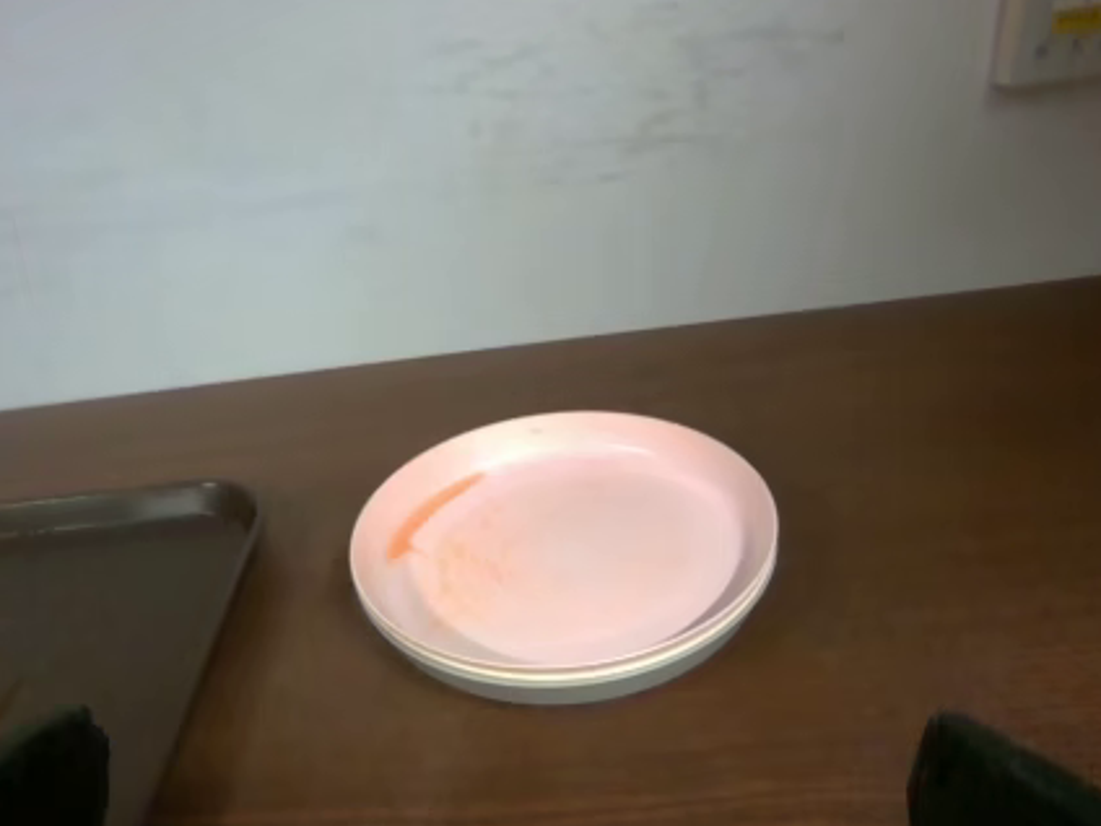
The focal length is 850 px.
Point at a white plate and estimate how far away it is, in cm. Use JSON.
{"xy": [567, 538], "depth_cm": 40.0}
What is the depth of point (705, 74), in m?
0.54
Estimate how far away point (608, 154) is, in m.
0.56
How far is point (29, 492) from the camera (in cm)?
51.7
